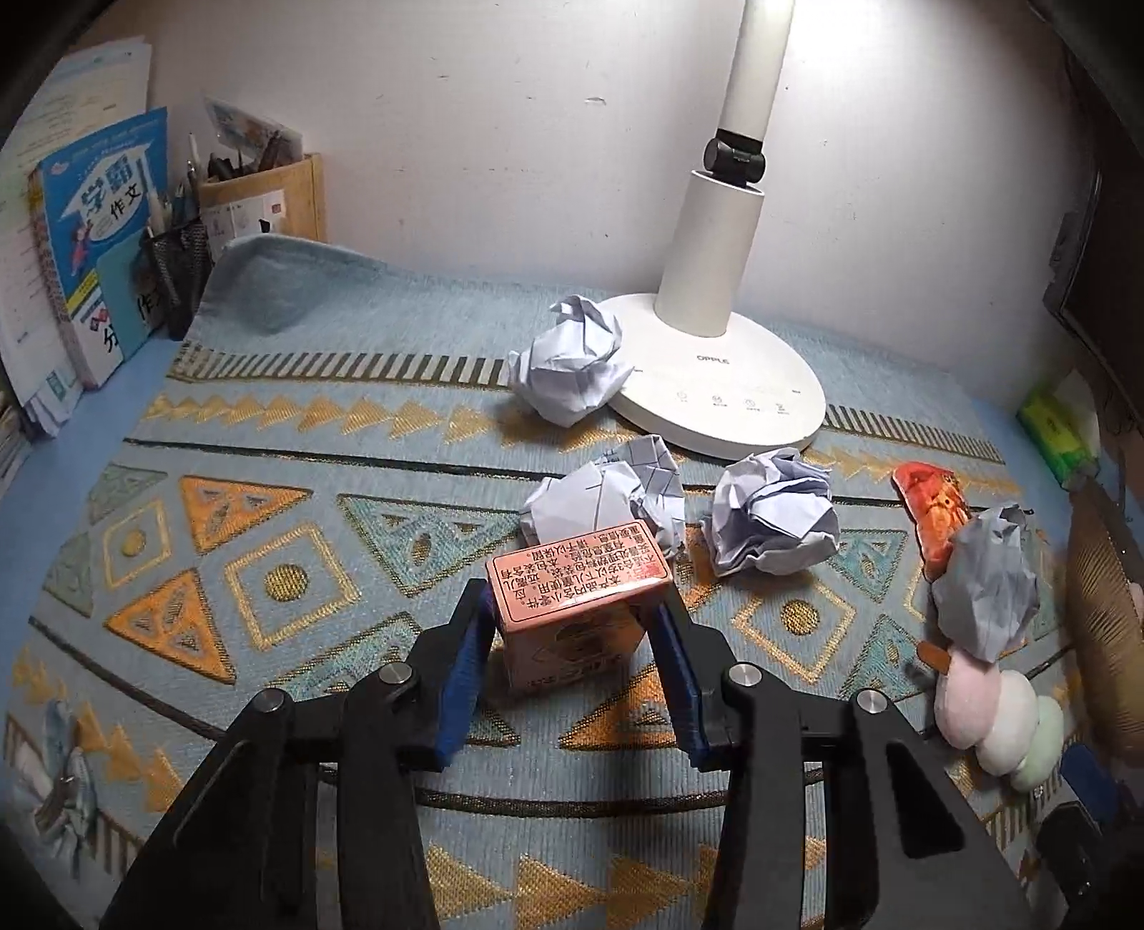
If the picture were mirrored vertically, on which side of the white desk lamp would the red packet at (931, 492) show up, left or right? right
If the robot grabbed the red packet at (931, 492) when it meant to grab the white desk lamp, did it err to the right or left? right
